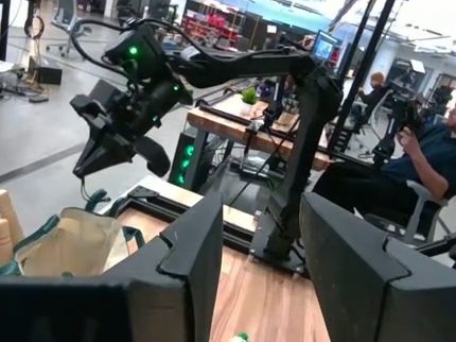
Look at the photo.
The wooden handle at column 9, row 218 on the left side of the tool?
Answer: Yes.
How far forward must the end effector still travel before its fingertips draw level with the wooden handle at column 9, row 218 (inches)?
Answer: 10.6 inches.
